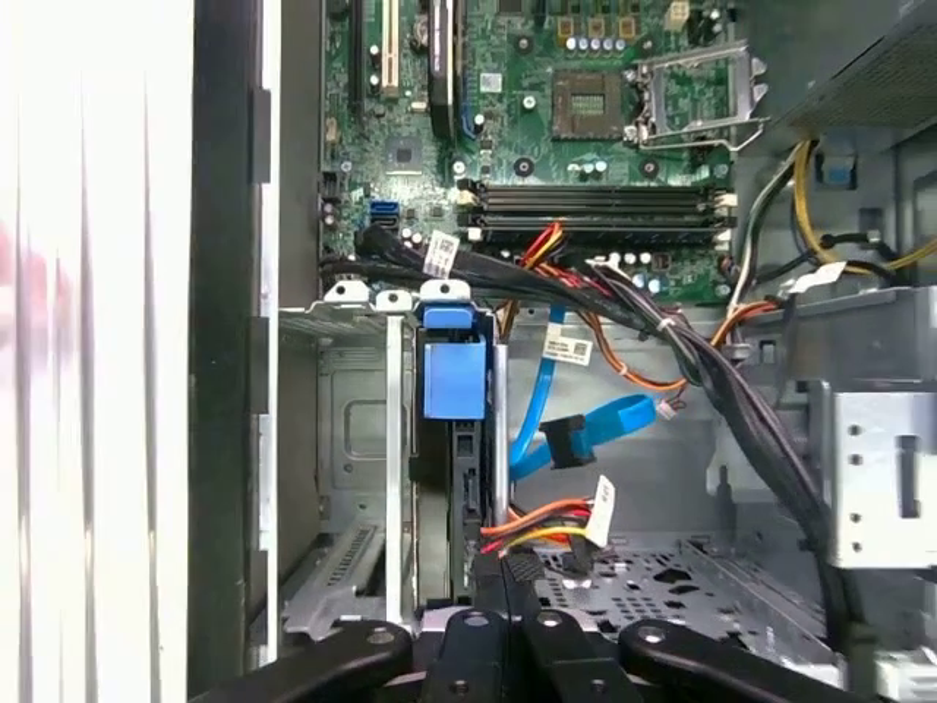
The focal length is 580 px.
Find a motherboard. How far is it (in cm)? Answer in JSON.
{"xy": [586, 88], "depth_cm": 34.7}
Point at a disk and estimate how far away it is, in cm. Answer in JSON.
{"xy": [467, 489], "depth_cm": 20.9}
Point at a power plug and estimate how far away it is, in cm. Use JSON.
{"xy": [580, 552], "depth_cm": 22.1}
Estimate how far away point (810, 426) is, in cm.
34.7
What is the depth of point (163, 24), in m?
0.364
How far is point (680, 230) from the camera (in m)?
0.316
